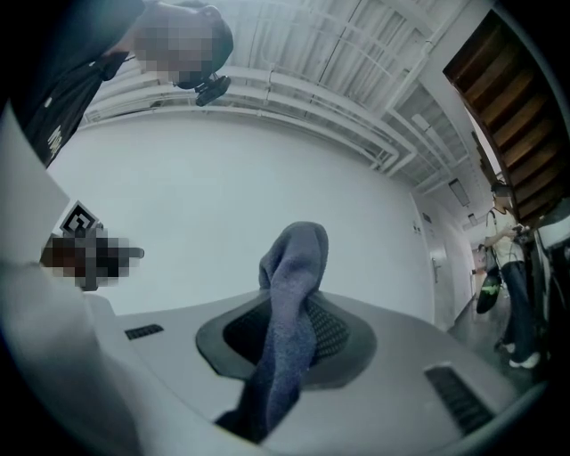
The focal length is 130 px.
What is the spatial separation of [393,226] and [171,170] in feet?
6.286

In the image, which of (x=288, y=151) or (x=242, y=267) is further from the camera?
(x=288, y=151)

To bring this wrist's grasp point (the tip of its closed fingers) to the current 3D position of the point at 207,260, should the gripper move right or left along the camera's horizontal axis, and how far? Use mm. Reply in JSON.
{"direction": "left", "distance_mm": 388}

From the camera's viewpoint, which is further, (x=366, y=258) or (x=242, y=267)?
(x=366, y=258)

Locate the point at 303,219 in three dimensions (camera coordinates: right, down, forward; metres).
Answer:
(0.096, -0.028, 0.844)

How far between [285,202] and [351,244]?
53.8cm

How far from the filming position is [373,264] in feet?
2.851

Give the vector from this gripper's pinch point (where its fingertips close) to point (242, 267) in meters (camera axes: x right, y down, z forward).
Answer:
(-0.218, 0.165, 0.522)

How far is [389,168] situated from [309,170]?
119.2 centimetres

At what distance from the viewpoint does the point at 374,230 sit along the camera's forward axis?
1.006 meters

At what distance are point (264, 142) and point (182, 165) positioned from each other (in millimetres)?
693

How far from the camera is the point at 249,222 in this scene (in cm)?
73.7

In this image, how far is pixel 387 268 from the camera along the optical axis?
895 millimetres

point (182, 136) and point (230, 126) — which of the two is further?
point (230, 126)

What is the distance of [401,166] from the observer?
1.284 m

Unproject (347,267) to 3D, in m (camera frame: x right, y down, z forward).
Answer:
(0.384, 0.282, 0.797)

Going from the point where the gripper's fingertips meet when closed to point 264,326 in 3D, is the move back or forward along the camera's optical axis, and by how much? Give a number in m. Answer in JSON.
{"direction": "back", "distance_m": 0.022}

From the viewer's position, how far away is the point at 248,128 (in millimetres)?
1088

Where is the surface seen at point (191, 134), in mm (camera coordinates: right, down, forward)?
(-835, -773, 888)

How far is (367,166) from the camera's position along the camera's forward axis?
1412 mm

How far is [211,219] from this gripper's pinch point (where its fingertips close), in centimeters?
71.1

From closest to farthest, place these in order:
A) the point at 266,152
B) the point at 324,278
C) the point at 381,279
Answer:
the point at 324,278
the point at 381,279
the point at 266,152

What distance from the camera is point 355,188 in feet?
3.762

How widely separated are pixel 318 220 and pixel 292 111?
48.28 inches

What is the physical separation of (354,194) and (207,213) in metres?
1.132

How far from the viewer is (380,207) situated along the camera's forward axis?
1164 mm

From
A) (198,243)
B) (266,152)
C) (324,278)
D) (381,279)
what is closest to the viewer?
(198,243)
